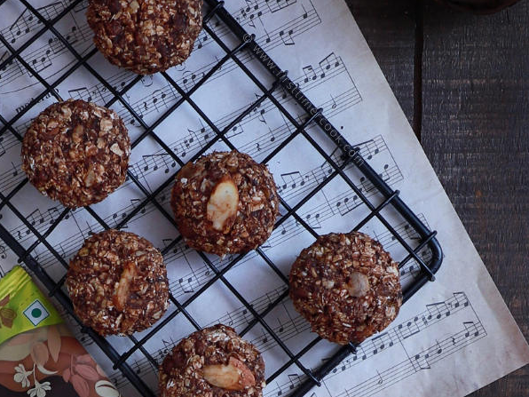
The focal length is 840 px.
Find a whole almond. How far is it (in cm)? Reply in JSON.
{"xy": [223, 204], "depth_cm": 35.1}
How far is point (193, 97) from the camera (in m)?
0.384
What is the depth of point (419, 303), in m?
0.387
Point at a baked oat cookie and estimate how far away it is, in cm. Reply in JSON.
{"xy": [145, 13], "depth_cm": 35.0}
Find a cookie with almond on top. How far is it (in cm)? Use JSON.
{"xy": [225, 203], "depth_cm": 35.1}
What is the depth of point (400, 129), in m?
0.385
